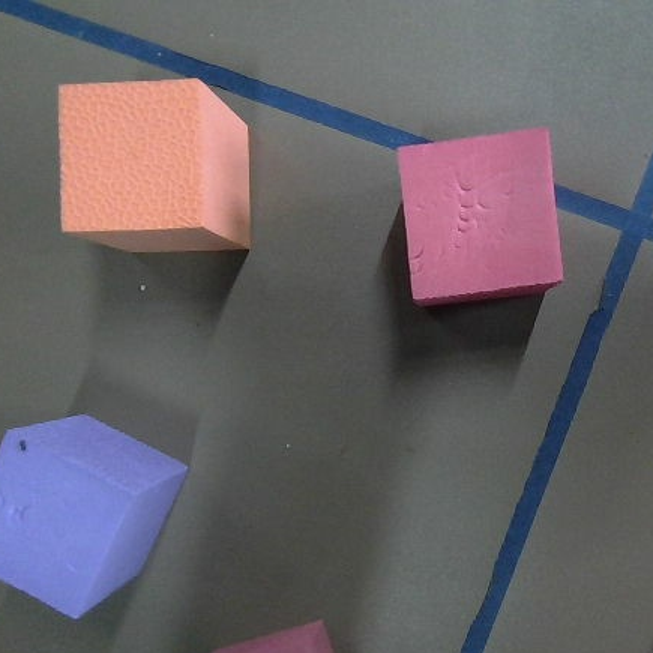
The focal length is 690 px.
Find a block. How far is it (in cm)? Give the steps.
Location: (71, 511)
Endpoints: (28, 592), (110, 428)
Size in pixels = √((110 - 28)² + (592 - 428)²) = 183 px
Real size ≈ 8.0 cm
Depth = focal length × real size / size in pixels = 690 × 8.0 / 183 = 30.2 cm
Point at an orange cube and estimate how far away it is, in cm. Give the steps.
Location: (153, 153)
Endpoints: (60, 168), (247, 163)
Size in pixels = √((247 - 60)² + (168 - 163)²) = 187 px
Real size ≈ 8.0 cm
Depth = focal length × real size / size in pixels = 690 × 8.0 / 187 = 29.5 cm
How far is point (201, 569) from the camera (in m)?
0.344
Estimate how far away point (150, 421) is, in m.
0.344
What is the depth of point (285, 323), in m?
0.338
